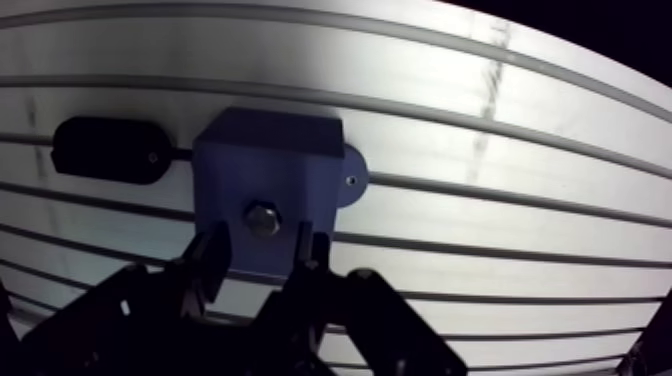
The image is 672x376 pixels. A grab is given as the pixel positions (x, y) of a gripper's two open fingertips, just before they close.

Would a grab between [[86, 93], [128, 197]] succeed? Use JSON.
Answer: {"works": true}

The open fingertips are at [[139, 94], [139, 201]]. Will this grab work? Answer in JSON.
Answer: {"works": true}

